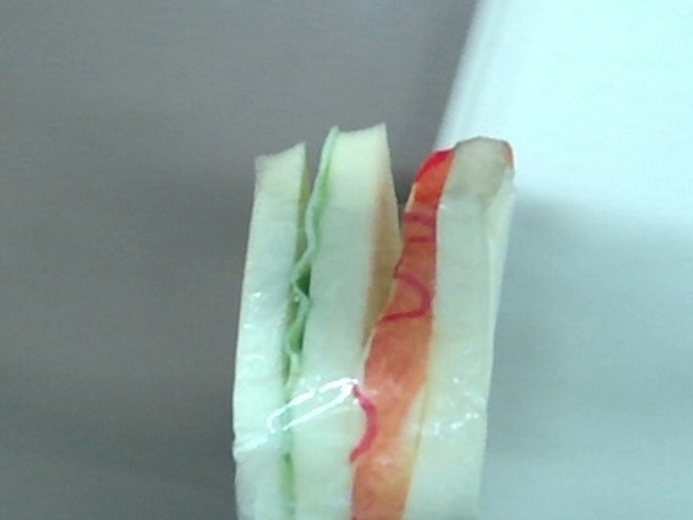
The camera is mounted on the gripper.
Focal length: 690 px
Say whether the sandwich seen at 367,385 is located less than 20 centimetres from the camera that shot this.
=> yes
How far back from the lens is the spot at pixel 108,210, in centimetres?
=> Looks like 26.6 centimetres.
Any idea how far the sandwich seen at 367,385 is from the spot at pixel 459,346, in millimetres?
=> It's about 18 millimetres.
